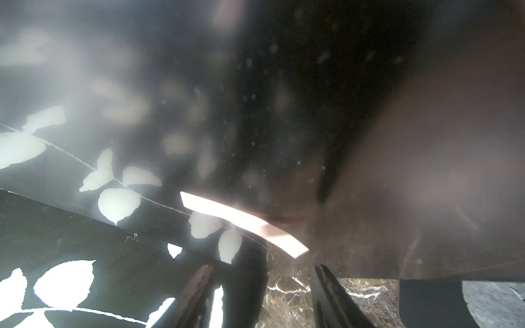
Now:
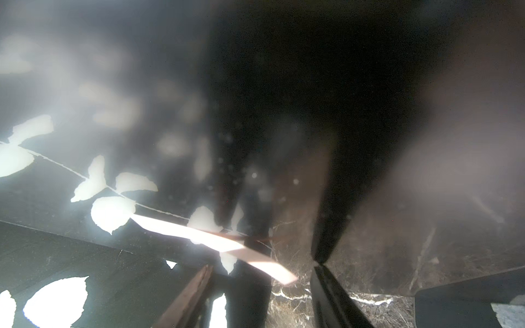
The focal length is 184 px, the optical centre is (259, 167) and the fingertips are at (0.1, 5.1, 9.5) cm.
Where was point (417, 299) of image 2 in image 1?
[401, 292]
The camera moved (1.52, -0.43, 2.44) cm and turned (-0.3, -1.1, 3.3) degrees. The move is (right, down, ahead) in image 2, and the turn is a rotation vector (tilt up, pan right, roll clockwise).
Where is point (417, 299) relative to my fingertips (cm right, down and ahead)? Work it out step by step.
In image 1: (401, 292)
Lens distortion: small
Corrected for the turn = (401, 292) rotated by (0.3, 1.1, -3.3) degrees = (413, 284)
Disparity in y = 284 - 299 = -15 px
Pixels from centre = 284 - 167 = 117 px
Depth = (focal length × move down - pixels from centre × move ahead) / disparity = (184 × (-0.43) - 117 × 2.44) / (-15) = (-79.12 - 285.48) / (-15) = -364.6 / (-15) = 24.3 cm
Right of the camera ≈ 20.9 cm
Down from the camera ≈ 16.3 cm
From the fingertips = (right, down, depth) - fingertips = (20.9, 16.3, 24.3) - (0.1, 5.1, 9.5) = (20.8, 11.2, 14.8) cm
Would the fingertips close on that exact spot? no
